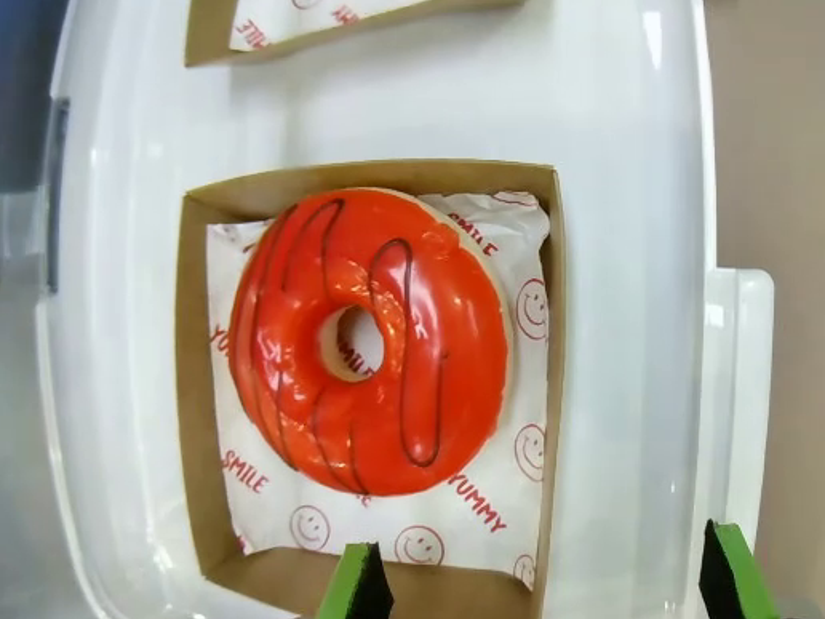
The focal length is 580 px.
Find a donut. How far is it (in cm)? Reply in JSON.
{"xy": [394, 432], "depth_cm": 15.6}
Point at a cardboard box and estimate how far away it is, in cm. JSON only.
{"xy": [478, 611], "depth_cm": 18.1}
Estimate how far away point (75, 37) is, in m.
0.198
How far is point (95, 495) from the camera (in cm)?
23.8
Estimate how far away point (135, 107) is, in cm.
21.4
